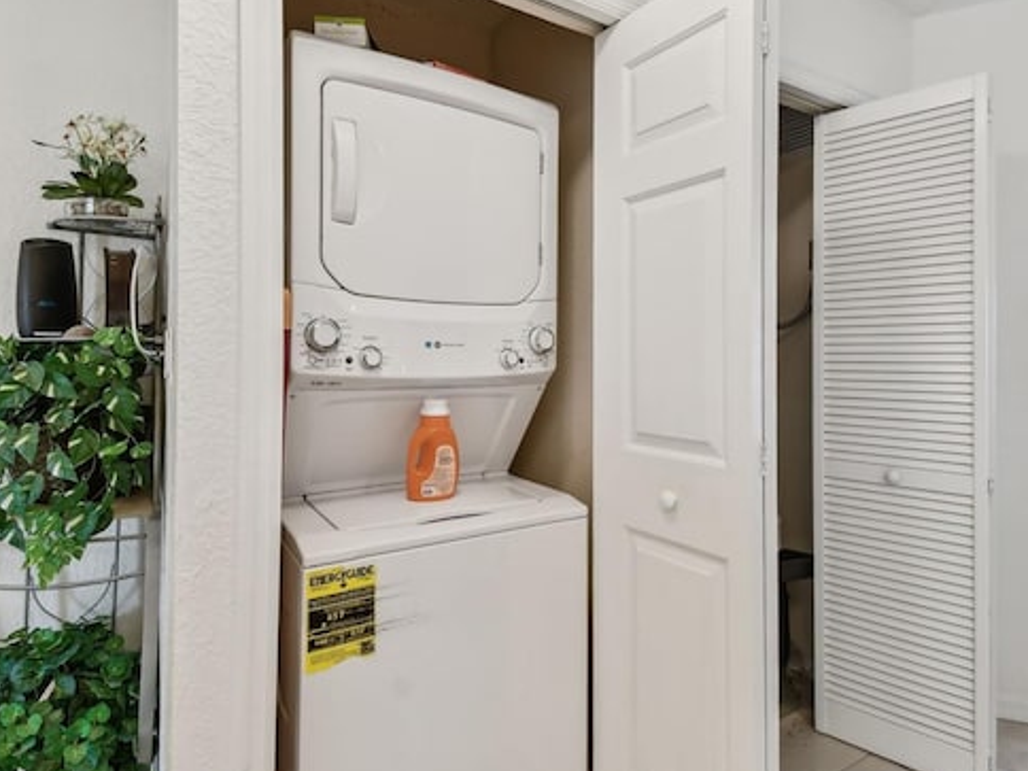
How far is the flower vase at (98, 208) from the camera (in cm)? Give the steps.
Edges: (66, 206), (132, 208)
Actual size ≈ 15.1 cm
Size in the image = √((132 - 66)² + (208 - 206)²) = 66 px
Focal length ≈ 660 px
Distance from the camera = focal length · actual size / size in the image = 660 · 15.1 / 66 = 151.0 cm
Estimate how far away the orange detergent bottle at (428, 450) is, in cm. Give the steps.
Edges: (432, 399), (432, 502)
Actual size ≈ 24.6 cm
Size in the image = 502 - 399 = 103 px
Distance from the camera = focal length · actual size / size in the image = 660 · 24.6 / 103 = 157.6 cm
